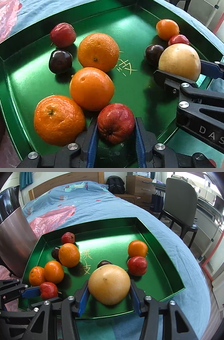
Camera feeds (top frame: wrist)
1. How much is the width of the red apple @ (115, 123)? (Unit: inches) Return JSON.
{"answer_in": 1.2}
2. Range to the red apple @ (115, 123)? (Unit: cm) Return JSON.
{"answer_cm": 9.9}
